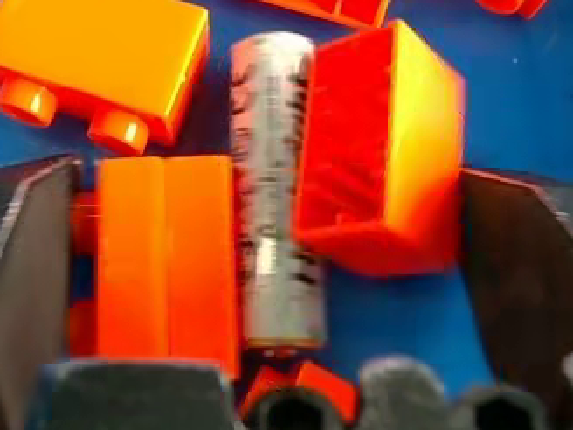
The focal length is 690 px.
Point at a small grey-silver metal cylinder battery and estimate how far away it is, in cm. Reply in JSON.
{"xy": [276, 186], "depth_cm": 9.5}
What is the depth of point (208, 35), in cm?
11.6
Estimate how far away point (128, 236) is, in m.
0.092
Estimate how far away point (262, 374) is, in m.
0.099
